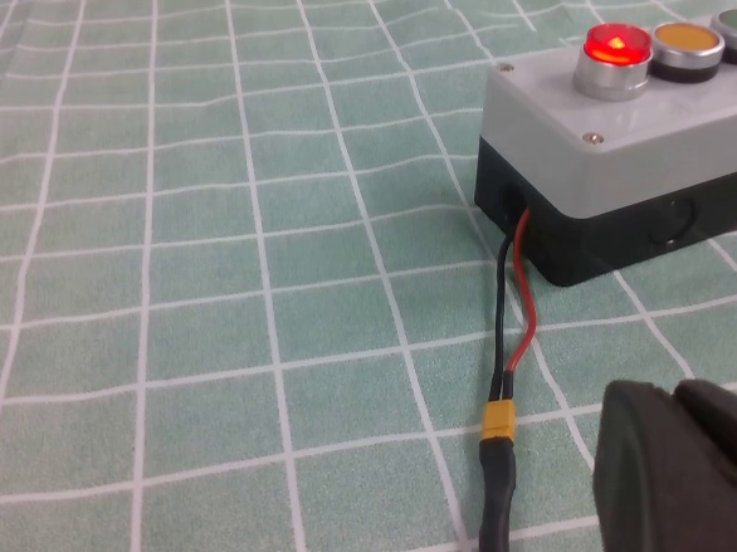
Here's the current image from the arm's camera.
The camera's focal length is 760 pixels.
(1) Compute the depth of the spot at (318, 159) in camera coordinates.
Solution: It's about 37.6 cm away.
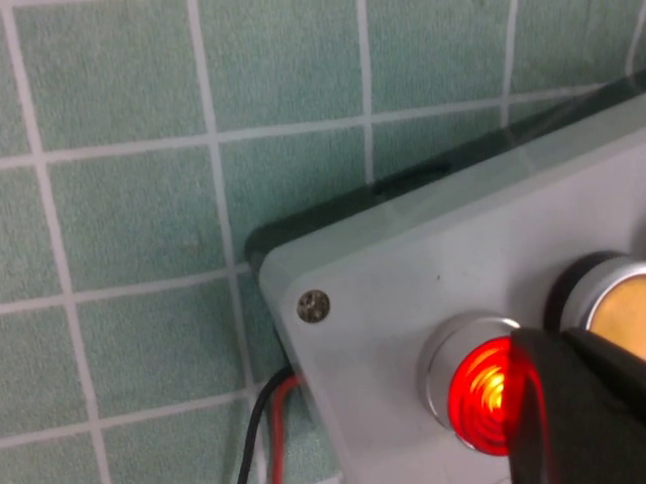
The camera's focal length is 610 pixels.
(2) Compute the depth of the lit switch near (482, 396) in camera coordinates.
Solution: It's about 11.9 cm away.
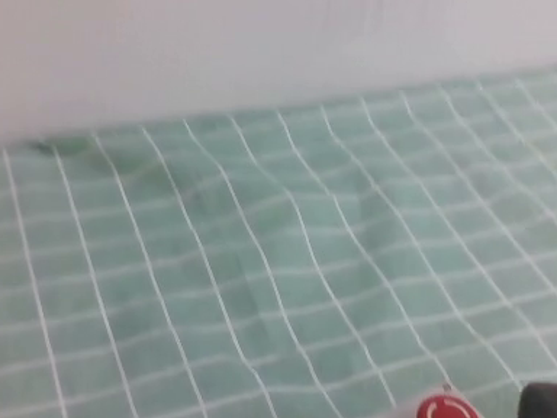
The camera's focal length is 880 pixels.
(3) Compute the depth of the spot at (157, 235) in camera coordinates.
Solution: It's about 75.3 cm away.
